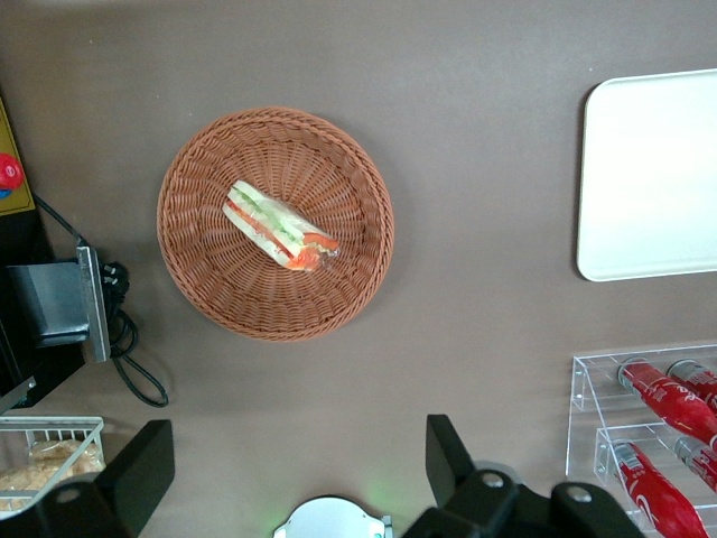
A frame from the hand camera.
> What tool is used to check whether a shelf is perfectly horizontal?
A spirit level
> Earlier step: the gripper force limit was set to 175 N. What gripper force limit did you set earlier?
175 N
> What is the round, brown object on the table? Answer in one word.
Basket
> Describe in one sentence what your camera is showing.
A grey surface seen from above holds a wicker container with a wrapped sandwich, a white tray, red bottles in a clear bin, and some equipment along the left edge.
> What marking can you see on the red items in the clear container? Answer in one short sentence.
They have white lettering on them.
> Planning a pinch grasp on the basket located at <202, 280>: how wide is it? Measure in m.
0.292 m
